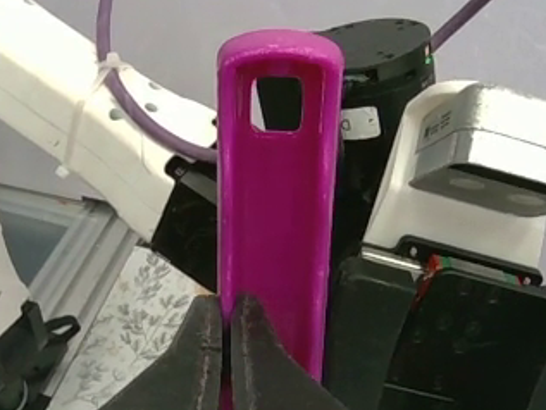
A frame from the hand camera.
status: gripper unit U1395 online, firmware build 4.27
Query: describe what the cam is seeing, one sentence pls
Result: A gripper's dark fingers are at the bottom edge in front of an upright magenta plastic piece with a squarish hole near its top, with white and black robot arm parts and a purple cable behind it.
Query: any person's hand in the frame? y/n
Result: No, no hand visible.
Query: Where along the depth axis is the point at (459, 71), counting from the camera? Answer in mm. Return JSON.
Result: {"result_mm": 670}
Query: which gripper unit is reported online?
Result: U1395
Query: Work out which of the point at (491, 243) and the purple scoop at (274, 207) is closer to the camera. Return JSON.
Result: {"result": "purple scoop at (274, 207)"}
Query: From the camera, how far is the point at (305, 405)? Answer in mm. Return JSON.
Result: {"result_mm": 86}
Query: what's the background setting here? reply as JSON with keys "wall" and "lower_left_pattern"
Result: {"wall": "plain grey", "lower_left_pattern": "grey leafy print on white"}
